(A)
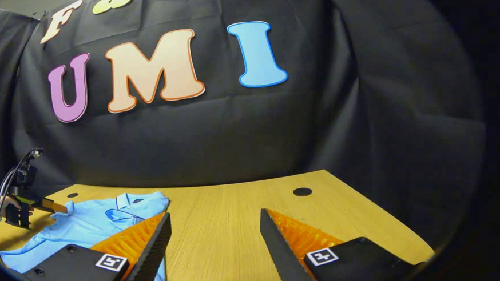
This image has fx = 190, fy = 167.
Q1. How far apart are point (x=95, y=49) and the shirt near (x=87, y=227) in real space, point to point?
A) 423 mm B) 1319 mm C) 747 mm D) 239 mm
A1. C

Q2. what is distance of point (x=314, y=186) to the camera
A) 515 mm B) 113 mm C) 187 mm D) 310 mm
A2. A

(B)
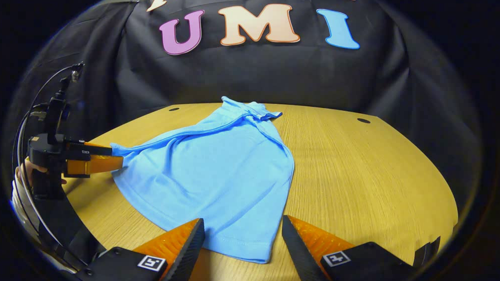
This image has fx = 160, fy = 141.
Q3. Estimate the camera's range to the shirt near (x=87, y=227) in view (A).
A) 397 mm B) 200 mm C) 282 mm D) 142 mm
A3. C

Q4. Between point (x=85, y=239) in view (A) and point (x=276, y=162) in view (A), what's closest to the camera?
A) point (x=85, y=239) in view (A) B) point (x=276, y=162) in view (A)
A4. A

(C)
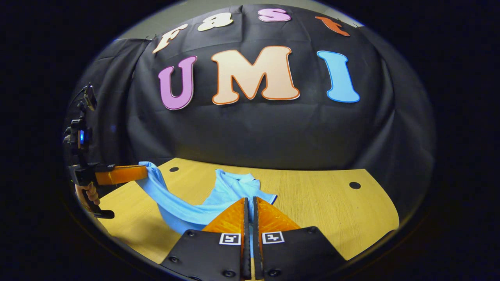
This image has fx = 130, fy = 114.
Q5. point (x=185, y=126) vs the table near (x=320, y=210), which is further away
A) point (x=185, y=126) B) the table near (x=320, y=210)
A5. A

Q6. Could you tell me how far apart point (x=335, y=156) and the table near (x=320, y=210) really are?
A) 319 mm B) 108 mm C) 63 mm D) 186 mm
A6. A

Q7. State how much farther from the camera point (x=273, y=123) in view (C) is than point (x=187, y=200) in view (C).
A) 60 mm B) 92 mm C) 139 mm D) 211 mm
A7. C

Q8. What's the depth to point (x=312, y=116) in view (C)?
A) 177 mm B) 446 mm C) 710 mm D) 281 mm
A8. B

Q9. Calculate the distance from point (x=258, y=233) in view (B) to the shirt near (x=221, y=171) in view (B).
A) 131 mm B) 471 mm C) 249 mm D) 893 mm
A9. A

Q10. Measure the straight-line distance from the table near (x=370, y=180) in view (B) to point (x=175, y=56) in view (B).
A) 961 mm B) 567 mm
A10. A

